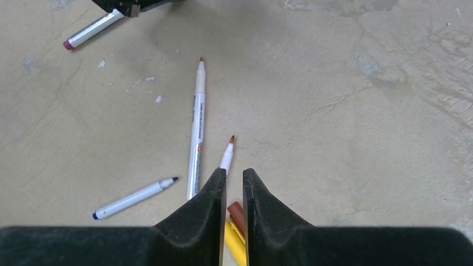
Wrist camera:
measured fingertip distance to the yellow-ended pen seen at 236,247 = 119 millimeters
